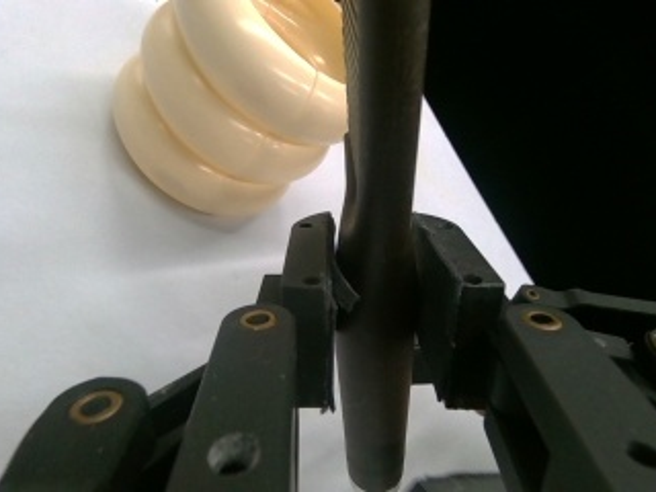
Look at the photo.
Input: Going by depth from the camera, is the surface at (429,472) the nearer one relative to the surface at (572,249)? Reply YES or NO.
Output: YES
Input: How far into the scene is the surface at (27,314), counting from the camera, in centimetres? A rough figure will do.
Output: 15
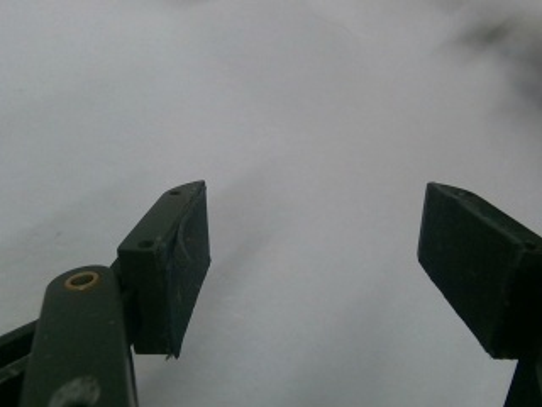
Input: Going by depth from the camera, is the surface at (380,56) the nearer one relative to the surface at (119,228)? Reply YES or NO.
Output: NO
Input: How far into the scene is the surface at (387,66), counting from the camera, in centimetres? A rough figure will do.
Output: 25
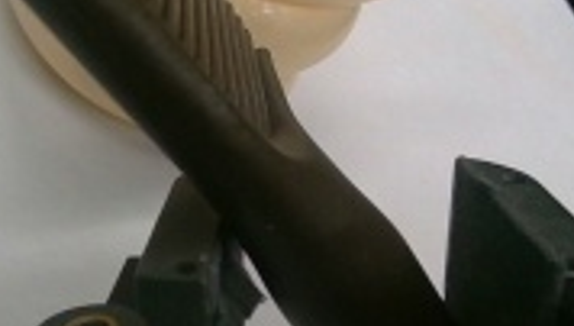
Input: Going by depth from the camera, is the surface at (498,56) the nearer one relative to the surface at (307,27)? Reply YES or NO.
Output: NO
Input: How far into the scene is the surface at (53,95), counting from the camera, in centimetres? A rough figure will do.
Output: 21
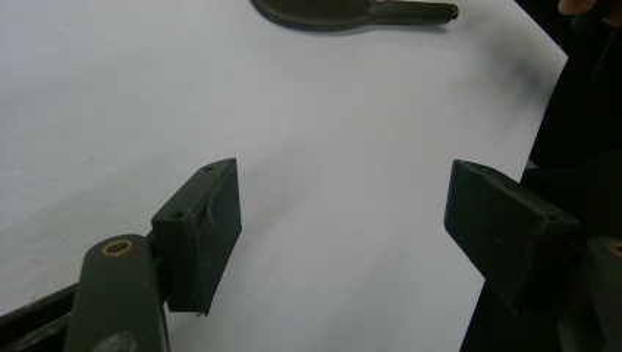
Input: Going by depth from the camera, is the surface at (282,65) the nearer one relative to the surface at (223,138)? Reply YES or NO.
Output: NO
Input: How far into the scene is the surface at (225,250), counting from the camera, in centimetres? A rough figure will do.
Output: 9
